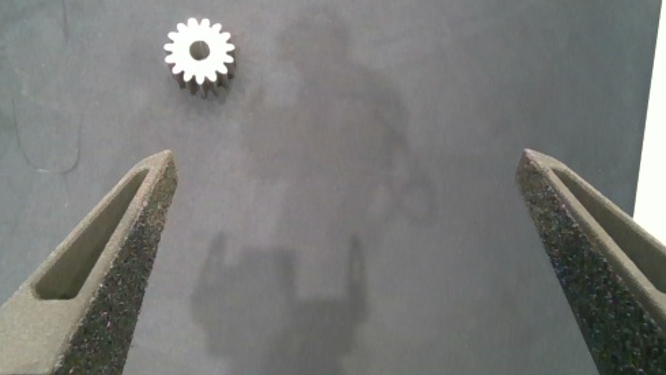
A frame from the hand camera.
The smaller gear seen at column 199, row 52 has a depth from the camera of 330 millimetres.
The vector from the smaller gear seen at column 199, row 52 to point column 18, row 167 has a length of 160 millimetres.
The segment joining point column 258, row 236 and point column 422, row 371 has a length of 167 millimetres.
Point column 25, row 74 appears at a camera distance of 321 millimetres.
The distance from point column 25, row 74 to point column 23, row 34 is 32 millimetres.
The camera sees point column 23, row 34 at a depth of 324 millimetres.
